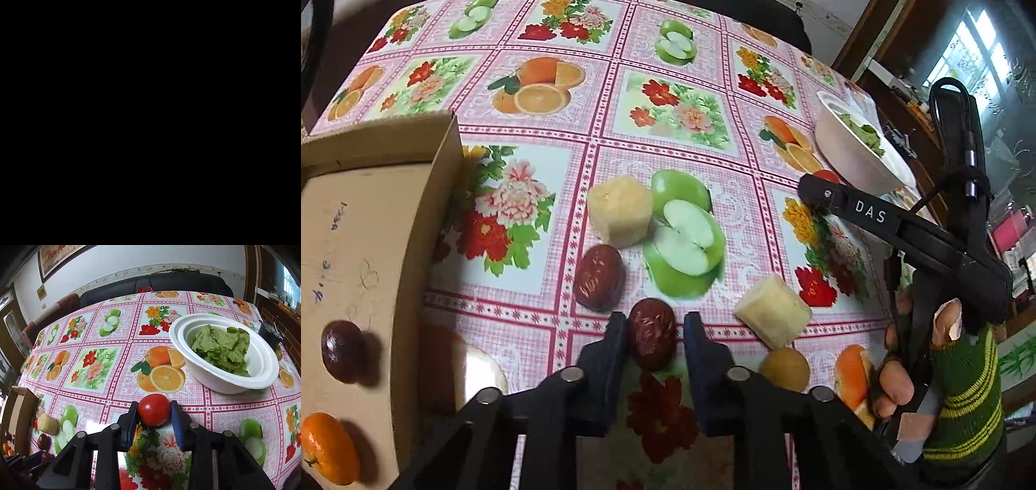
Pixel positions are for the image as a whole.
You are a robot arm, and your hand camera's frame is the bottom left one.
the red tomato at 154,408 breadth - 3.1 centimeters
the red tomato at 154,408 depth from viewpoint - 10.2 centimeters
